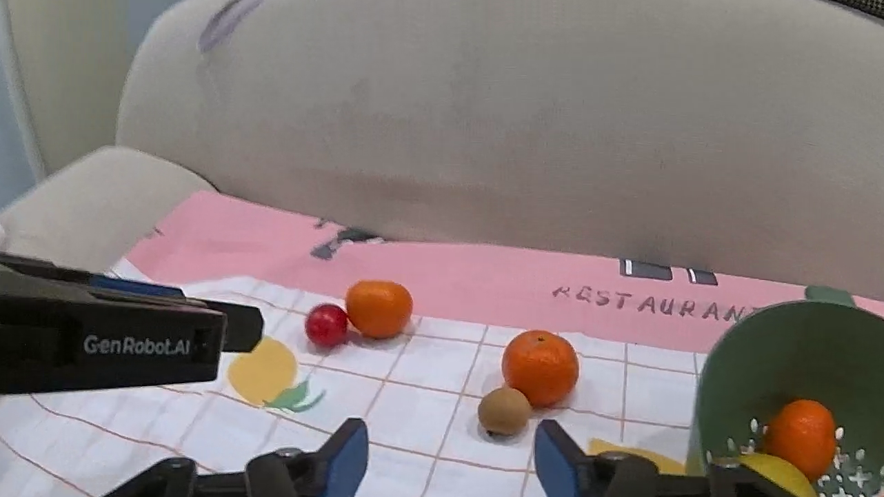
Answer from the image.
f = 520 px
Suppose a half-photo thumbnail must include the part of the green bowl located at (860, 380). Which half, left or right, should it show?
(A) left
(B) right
B
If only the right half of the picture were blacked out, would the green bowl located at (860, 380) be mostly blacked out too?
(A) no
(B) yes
B
